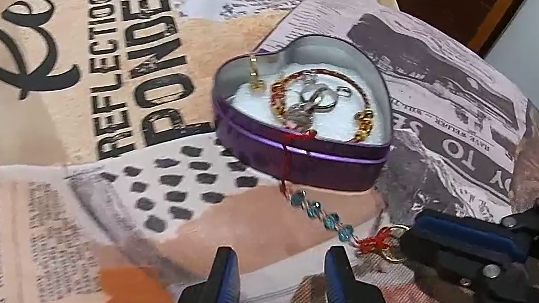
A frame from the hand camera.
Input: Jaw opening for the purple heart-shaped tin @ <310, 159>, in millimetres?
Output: I'd estimate 93 millimetres.
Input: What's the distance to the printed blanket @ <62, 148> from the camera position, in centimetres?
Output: Estimated at 16.4 centimetres.
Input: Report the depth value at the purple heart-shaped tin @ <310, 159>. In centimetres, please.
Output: It's about 16.4 centimetres away.
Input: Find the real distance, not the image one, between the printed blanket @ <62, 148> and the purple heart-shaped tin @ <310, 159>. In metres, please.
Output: Looks like 0.139 metres.
